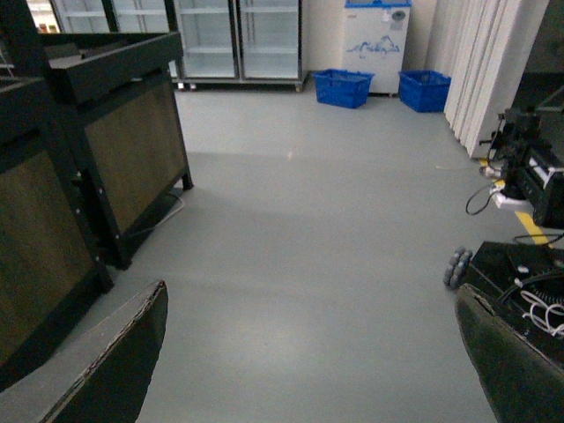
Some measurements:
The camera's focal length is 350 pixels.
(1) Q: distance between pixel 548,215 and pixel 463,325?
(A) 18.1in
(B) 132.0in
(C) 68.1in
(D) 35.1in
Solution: (D)
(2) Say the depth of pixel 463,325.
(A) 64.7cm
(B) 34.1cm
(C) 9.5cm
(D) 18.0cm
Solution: (C)
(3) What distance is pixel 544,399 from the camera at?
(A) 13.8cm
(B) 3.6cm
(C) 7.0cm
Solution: (C)
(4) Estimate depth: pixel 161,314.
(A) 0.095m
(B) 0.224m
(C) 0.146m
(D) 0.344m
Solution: (A)
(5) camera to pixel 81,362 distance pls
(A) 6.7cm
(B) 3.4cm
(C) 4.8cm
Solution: (A)
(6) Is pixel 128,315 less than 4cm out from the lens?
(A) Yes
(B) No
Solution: (B)
